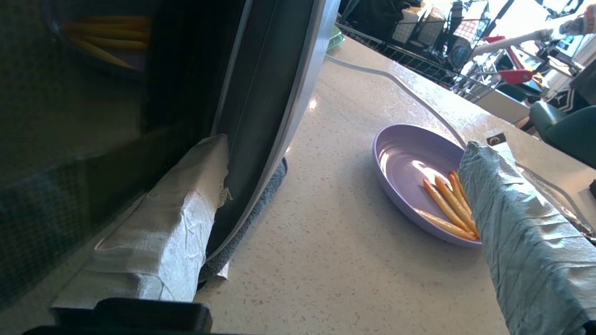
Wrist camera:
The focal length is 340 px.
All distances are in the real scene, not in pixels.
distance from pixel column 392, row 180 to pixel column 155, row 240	35.5 centimetres
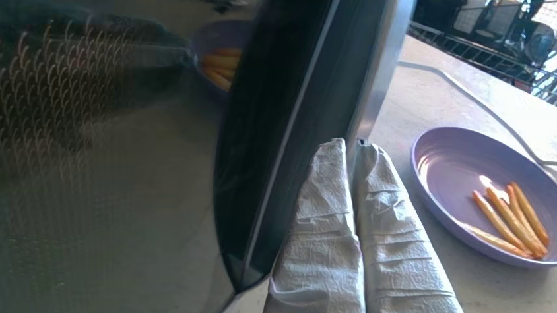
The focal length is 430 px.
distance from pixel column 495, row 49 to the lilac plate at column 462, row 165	80.2 centimetres
